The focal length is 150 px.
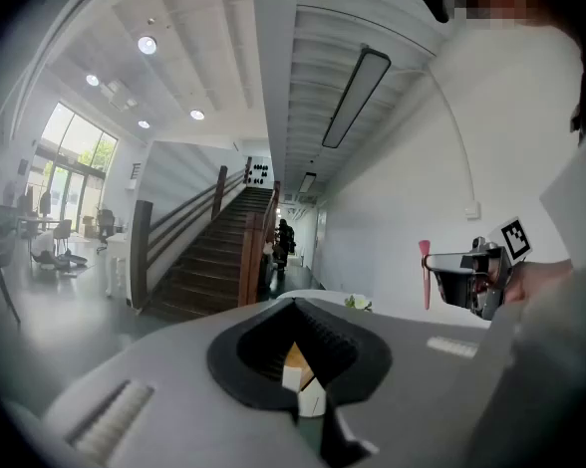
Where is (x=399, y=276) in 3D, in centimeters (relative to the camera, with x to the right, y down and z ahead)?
(90.8, 37.5, 111.9)

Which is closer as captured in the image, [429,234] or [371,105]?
[429,234]

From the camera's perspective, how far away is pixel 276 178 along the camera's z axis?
3354mm

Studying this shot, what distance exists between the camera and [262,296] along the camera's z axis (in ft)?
8.430

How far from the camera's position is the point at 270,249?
292.6 centimetres

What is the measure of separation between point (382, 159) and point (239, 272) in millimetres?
2369

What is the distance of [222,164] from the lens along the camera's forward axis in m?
3.369

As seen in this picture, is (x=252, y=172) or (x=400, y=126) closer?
(x=400, y=126)

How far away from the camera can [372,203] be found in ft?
5.446

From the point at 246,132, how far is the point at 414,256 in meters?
6.822

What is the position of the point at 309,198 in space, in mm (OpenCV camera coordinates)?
(544, -1176, 4882)

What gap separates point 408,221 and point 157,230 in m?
2.828

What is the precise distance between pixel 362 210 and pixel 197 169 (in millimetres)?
2864

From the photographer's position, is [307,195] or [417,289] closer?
[417,289]

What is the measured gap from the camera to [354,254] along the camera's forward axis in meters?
2.007

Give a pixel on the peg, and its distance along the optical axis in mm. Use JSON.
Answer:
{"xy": [427, 267], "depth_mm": 196}

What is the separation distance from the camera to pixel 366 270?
1.658 metres

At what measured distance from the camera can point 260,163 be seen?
6.988 meters
